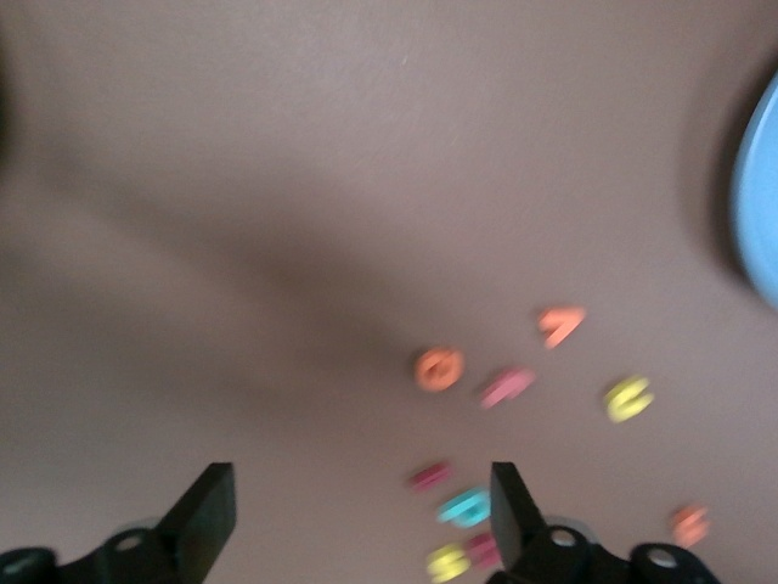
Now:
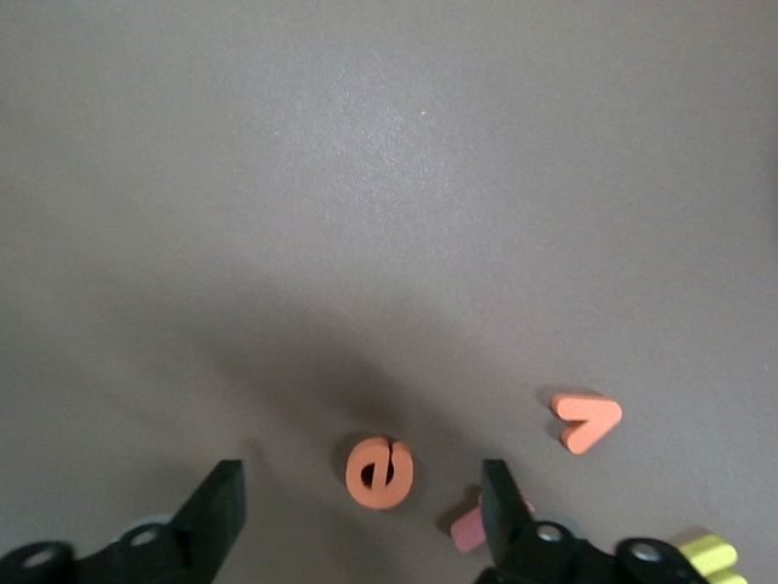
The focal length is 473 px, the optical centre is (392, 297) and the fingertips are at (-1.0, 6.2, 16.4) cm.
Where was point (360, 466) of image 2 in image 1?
[424, 369]
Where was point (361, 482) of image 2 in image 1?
[426, 377]
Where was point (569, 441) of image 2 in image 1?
[546, 341]
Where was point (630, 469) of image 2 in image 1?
[584, 352]
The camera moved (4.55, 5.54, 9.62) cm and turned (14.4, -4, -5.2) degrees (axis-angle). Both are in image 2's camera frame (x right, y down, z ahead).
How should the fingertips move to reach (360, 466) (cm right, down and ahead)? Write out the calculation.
Same point in image 1: (424, 369)
Lens distortion: small
Without the rotation = (424, 369) rotated by (-14.4, 4, 5.2) degrees = (448, 504)
Parallax in x = 448 − 360 = 88 px
Pixels from centre = 448 − 392 = 56 px
Depth = (focal length × move right − pixels from centre × move ahead) / parallax = (473 × 4.55 − 56 × 9.62) / 88 = (2152.15 − 538.72) / 88 = 1613.43 / 88 = 18.3 cm
Right of the camera = (x − centre x) × depth / focal length = (360 − 392) × 18.3 / 473 = -1.2 cm
Down from the camera = (y − centre y) × depth / focal length = (466 − 297) × 18.3 / 473 = 6.5 cm
From the fingertips = (right, down, depth) − fingertips = (-1.2, 6.5, 18.3) − (-1.0, 6.2, 16.4) = (-0.2, 0.3, 1.9) cm
Between the fingers? no
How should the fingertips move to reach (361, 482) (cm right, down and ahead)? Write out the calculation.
Same point in image 1: (426, 377)
Lens distortion: small
Without the rotation = (426, 377) rotated by (-14.4, 4, 5.2) degrees = (450, 513)
Parallax in x = 450 − 361 = 89 px
Pixels from centre = 450 − 392 = 58 px
Depth = (focal length × move right − pixels from centre × move ahead) / parallax = (473 × 4.55 − 58 × 9.62) / 89 = (2152.15 − 557.96) / 89 = 1594.19 / 89 = 17.9 cm
Right of the camera = (x − centre x) × depth / focal length = (361 − 392) × 17.9 / 473 = -1.2 cm
Down from the camera = (y − centre y) × depth / focal length = (482 − 297) × 17.9 / 473 = 7.0 cm
From the fingertips = (right, down, depth) − fingertips = (-1.2, 7.0, 17.9) − (-1.0, 6.2, 16.4) = (-0.2, 0.8, 1.5) cm
Between the fingers? maybe
